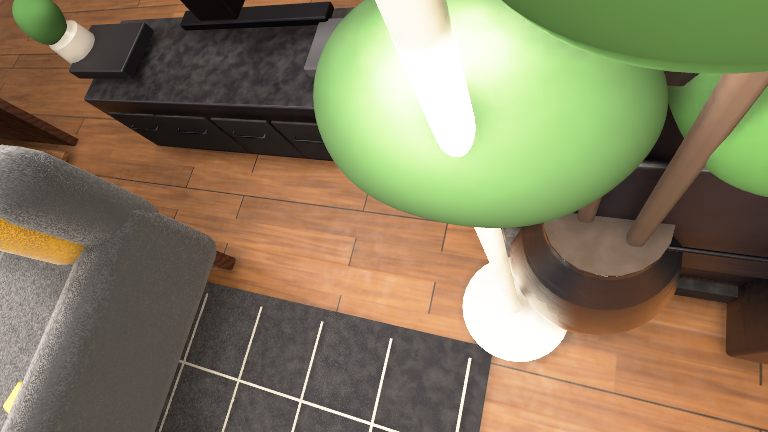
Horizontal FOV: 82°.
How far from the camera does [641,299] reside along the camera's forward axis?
3.295 feet

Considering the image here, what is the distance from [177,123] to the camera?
1926 millimetres

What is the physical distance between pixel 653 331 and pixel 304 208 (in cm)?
140.1

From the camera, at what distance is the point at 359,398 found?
1.606 meters

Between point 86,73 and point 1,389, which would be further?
point 86,73

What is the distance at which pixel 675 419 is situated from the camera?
1306 mm

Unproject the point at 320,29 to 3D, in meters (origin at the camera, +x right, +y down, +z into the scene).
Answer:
(-0.228, -0.670, 1.582)

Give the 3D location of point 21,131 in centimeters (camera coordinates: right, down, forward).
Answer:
(-214.8, -50.1, 260.8)

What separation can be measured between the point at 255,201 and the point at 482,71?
1.804m

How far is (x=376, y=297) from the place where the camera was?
5.667 ft

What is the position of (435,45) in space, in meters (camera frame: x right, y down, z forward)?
(0.036, -0.118, 0.305)

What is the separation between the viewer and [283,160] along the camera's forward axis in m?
2.104

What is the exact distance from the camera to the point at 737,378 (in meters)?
1.293

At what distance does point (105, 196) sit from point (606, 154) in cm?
137.8

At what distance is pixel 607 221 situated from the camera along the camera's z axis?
958 mm

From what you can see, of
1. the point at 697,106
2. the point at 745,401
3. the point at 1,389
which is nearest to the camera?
the point at 697,106

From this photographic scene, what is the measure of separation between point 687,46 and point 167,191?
2.422 metres

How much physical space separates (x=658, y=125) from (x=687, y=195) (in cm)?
40.0

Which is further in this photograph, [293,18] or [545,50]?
[293,18]

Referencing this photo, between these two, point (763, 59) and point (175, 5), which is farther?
point (175, 5)

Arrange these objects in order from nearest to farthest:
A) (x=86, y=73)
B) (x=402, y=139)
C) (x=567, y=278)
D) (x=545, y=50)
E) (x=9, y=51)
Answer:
(x=545, y=50) → (x=402, y=139) → (x=567, y=278) → (x=86, y=73) → (x=9, y=51)

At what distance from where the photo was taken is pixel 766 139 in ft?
1.586

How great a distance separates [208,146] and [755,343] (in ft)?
7.081
